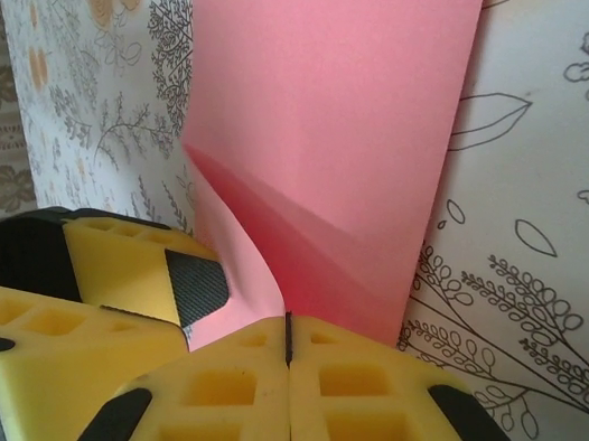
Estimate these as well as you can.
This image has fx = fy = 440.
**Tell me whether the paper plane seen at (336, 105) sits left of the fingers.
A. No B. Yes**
A

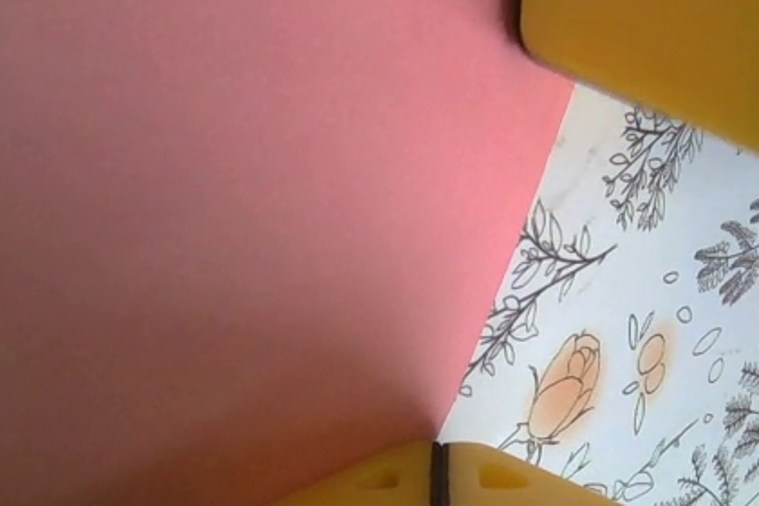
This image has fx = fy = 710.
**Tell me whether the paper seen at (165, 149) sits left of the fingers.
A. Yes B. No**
A

